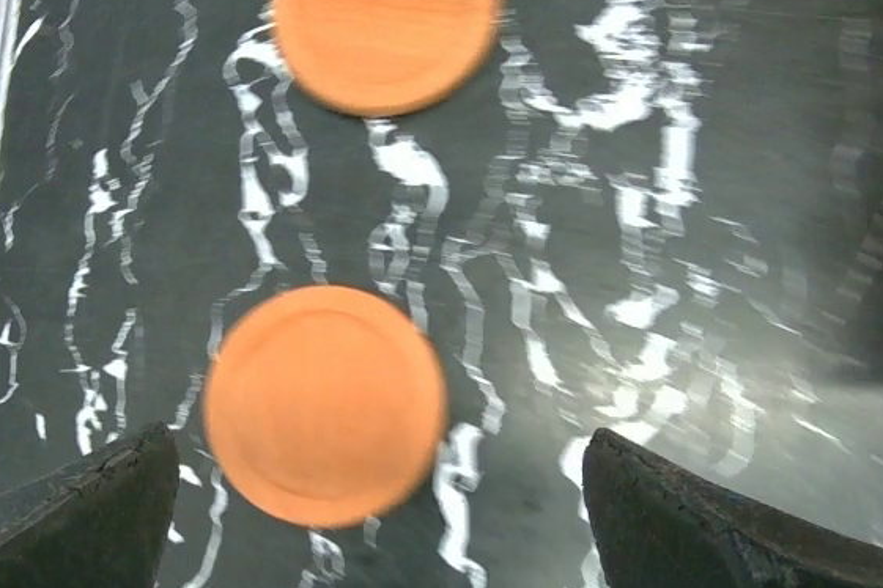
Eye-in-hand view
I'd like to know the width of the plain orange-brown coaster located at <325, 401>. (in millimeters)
90

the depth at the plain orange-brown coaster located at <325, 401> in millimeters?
253

